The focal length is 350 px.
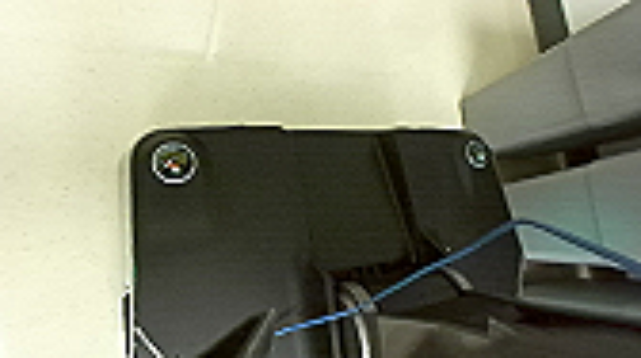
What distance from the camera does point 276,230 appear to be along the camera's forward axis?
0.472m

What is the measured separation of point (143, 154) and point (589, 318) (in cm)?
48.2

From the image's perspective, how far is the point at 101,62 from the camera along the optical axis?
27.49 inches

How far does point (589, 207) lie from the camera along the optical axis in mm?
744

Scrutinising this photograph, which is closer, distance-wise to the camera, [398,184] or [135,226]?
[135,226]

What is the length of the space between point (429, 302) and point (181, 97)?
2.082 feet

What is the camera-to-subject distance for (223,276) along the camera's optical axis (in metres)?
0.438

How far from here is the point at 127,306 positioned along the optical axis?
406 millimetres

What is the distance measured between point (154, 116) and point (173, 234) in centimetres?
38.3

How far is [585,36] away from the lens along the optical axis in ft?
2.673

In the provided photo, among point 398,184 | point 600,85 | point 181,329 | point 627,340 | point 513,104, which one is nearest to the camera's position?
point 627,340

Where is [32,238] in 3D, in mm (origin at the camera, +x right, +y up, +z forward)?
(-504, -103, 607)

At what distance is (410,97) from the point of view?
102.3 centimetres

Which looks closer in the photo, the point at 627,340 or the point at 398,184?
the point at 627,340

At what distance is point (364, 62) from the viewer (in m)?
0.976

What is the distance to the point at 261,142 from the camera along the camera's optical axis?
0.503 meters

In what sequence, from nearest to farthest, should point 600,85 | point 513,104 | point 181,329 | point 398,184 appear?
point 181,329 < point 398,184 < point 600,85 < point 513,104

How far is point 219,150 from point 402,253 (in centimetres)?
33.1

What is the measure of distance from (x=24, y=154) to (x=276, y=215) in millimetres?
504

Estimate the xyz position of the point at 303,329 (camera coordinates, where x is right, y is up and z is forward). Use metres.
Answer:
(-0.021, -0.187, 0.431)

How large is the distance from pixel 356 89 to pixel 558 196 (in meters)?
0.558

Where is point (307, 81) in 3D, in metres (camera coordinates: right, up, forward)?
(-0.034, 0.251, 0.890)

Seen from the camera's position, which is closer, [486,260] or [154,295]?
[154,295]
